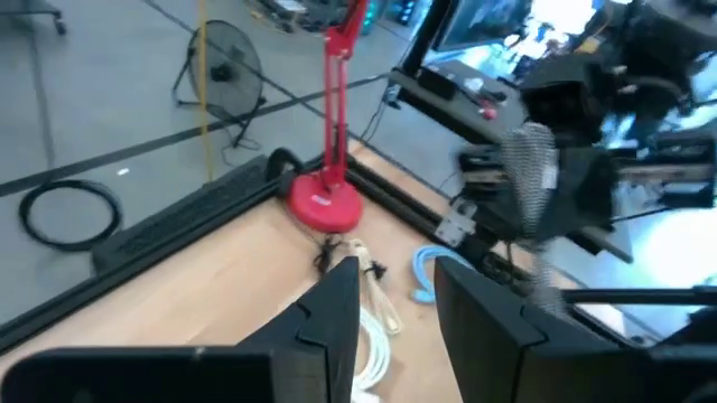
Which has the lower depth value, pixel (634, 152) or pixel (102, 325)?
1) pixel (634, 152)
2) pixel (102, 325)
1
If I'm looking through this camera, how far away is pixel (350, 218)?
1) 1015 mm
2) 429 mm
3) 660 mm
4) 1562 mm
3
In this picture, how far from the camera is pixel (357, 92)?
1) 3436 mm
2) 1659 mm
1
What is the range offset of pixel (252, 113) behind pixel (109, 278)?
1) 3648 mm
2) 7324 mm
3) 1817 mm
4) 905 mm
3
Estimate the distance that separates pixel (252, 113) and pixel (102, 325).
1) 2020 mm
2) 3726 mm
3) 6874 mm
1
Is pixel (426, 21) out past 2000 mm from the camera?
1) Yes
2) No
2
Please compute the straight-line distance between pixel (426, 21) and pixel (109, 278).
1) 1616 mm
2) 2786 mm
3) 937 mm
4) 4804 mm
3
